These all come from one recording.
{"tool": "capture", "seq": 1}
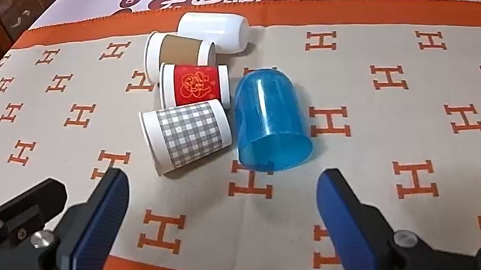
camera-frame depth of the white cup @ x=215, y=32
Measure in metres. 0.448m
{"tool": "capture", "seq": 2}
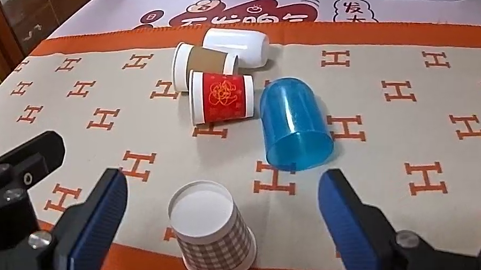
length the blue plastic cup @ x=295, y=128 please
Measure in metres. 0.109m
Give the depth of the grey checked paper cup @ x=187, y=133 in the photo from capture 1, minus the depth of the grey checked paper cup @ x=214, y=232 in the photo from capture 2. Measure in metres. 0.099m
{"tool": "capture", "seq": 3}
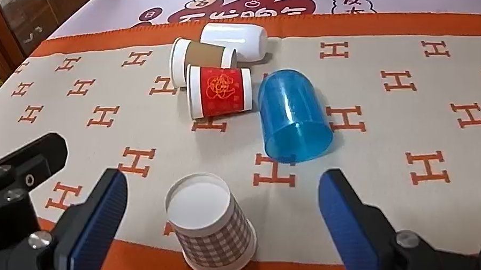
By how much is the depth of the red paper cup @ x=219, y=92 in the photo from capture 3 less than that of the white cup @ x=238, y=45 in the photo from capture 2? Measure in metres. 0.088m
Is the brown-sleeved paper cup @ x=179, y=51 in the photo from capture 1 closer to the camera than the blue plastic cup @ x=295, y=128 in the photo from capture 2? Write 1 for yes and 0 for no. 0
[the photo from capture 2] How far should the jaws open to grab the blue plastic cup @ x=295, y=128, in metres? 0.068m
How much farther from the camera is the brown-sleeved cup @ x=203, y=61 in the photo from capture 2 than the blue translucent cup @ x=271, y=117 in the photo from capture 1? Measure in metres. 0.140m
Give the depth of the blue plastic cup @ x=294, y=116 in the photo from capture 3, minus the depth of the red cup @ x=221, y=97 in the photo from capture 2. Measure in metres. -0.071m
